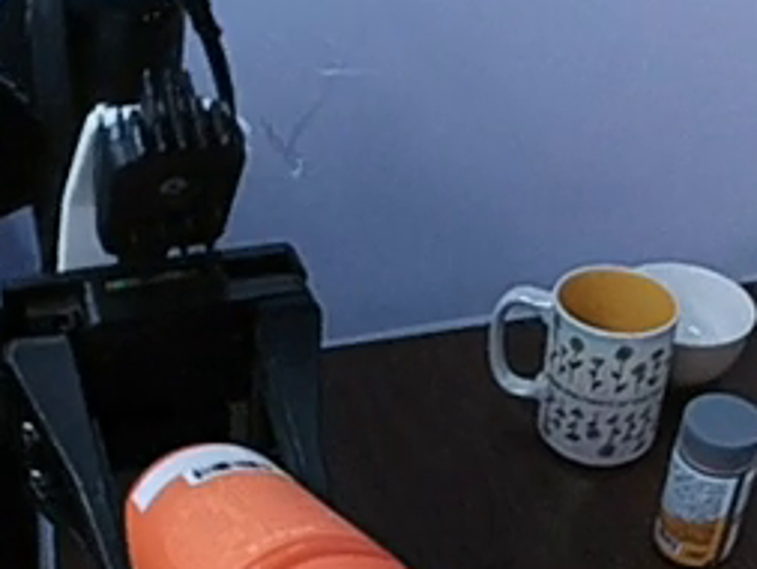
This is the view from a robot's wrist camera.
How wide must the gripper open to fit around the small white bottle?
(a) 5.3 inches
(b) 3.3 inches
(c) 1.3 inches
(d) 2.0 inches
(d) 2.0 inches
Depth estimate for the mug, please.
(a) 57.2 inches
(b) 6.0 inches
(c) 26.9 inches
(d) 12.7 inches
(c) 26.9 inches
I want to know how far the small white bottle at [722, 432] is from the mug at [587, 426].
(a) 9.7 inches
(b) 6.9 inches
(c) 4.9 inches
(c) 4.9 inches
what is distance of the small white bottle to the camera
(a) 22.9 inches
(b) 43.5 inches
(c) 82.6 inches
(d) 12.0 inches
(a) 22.9 inches
